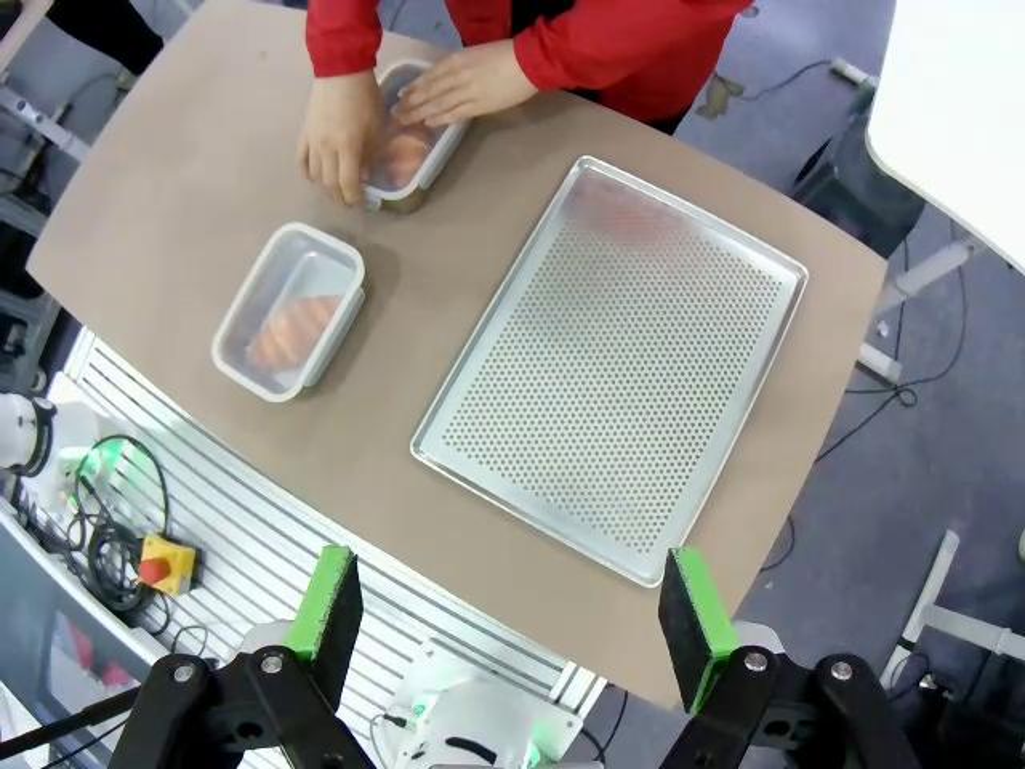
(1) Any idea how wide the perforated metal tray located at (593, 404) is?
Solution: About 0.309 meters across.
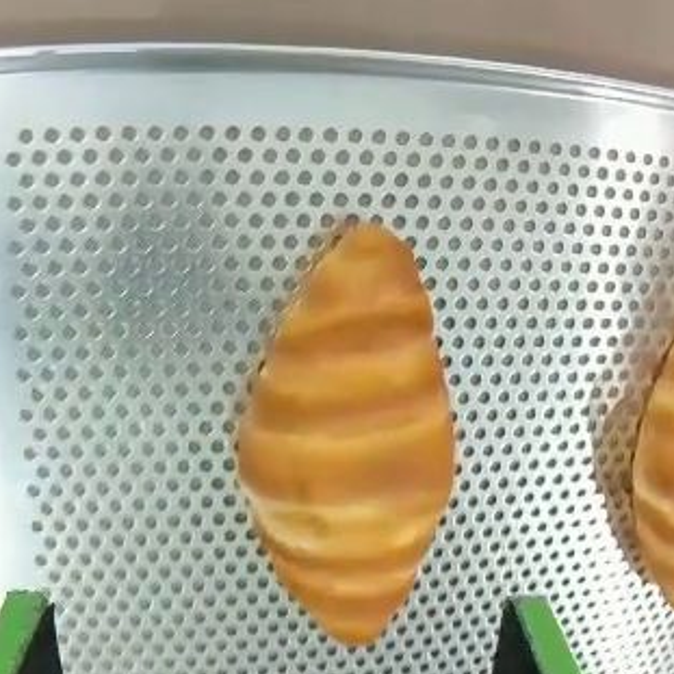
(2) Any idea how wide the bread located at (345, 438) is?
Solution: About 0.068 meters across.
